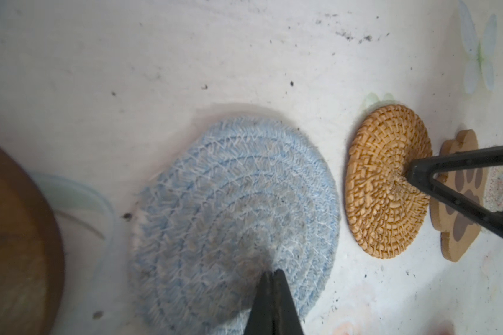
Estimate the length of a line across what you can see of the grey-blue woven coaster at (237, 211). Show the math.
True size ≈ 10.3 cm
Opposite edges: (131, 234), (338, 234)
Size in the image = 338 - 131 = 207 px
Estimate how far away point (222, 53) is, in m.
0.087
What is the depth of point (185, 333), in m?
0.080
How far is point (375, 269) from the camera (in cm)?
15.0
